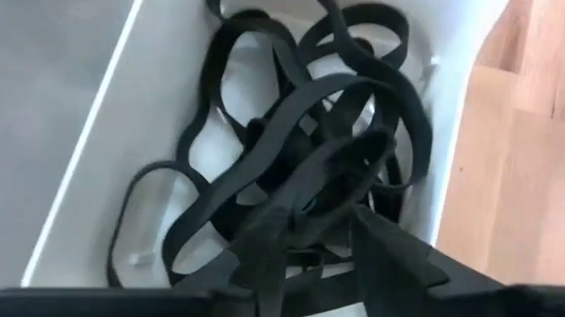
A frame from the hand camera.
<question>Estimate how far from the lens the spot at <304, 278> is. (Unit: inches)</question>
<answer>5.9 in.</answer>
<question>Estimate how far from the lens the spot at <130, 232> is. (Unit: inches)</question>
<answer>6.1 in.</answer>
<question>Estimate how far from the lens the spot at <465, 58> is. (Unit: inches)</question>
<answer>5.7 in.</answer>
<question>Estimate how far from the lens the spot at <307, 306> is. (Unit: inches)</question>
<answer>6.0 in.</answer>
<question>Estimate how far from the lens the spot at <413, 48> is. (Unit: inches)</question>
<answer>7.4 in.</answer>
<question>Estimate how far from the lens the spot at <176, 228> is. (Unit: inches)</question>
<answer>6.0 in.</answer>
